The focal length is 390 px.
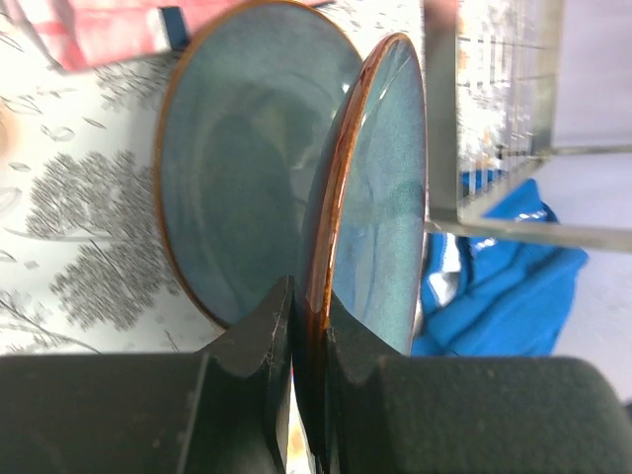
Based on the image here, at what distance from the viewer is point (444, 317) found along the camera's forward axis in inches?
18.13

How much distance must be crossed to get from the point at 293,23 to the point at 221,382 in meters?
0.235

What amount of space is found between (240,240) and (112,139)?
8.4cm

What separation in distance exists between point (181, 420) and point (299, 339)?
0.075m

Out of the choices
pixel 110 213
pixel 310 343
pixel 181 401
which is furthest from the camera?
pixel 110 213

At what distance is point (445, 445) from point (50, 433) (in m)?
0.030

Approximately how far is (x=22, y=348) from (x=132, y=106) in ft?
0.399

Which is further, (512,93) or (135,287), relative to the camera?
(512,93)

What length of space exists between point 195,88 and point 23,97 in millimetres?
70

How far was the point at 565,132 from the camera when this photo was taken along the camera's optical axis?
0.598 meters

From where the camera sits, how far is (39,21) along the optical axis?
148 millimetres

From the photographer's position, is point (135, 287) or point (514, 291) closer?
point (135, 287)

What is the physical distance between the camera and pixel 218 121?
0.680ft

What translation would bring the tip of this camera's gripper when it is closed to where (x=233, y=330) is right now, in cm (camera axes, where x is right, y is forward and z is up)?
(-1.7, -5.6, -0.4)

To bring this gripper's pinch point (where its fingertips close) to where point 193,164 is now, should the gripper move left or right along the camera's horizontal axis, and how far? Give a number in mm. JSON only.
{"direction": "left", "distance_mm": 57}

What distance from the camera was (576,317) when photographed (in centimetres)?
63.7

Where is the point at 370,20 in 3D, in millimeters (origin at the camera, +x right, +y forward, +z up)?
(53, 325, 186)

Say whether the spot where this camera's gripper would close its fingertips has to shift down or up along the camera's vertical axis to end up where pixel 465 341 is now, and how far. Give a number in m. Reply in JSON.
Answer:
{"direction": "down", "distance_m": 0.098}

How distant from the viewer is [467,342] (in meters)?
0.444

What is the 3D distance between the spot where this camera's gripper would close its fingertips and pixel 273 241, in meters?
0.096

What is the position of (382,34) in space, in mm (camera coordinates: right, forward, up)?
(66, 340, 183)

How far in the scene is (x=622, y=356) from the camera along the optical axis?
23.82 inches

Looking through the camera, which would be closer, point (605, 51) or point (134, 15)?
point (134, 15)

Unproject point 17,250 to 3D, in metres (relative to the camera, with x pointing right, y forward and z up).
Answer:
(-0.123, 0.162, -0.004)

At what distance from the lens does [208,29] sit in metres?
0.183

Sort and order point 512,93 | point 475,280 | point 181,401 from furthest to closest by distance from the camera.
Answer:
point 512,93
point 475,280
point 181,401

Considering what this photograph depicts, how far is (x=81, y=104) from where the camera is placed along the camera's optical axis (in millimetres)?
172
